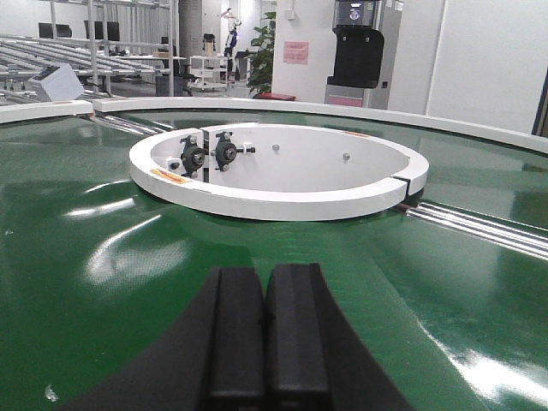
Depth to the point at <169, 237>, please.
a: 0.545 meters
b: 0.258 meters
a
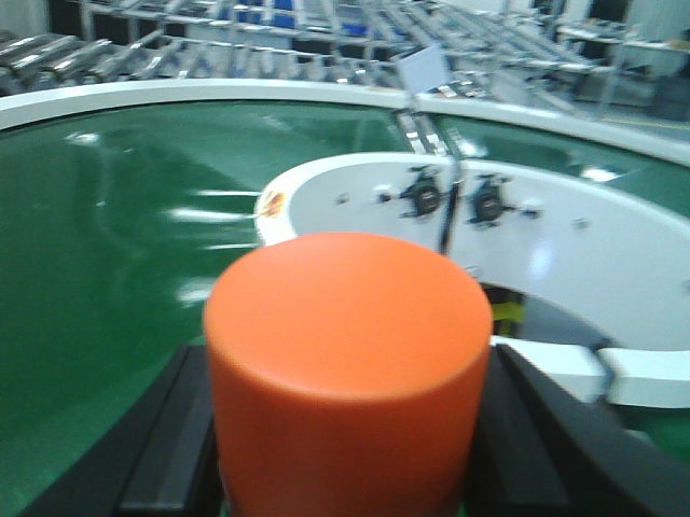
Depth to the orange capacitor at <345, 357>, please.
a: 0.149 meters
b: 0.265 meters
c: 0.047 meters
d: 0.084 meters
d
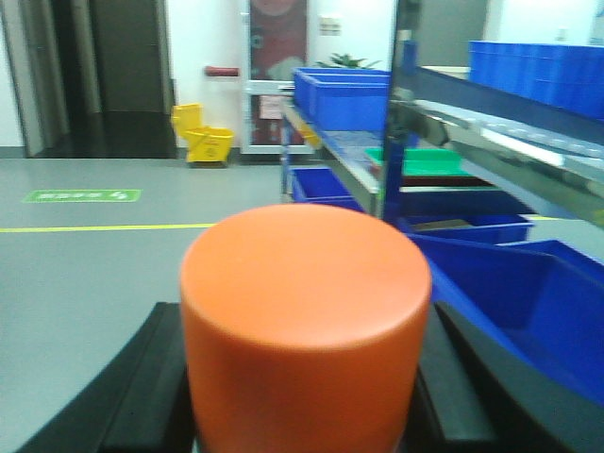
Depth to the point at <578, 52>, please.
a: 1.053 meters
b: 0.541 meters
a
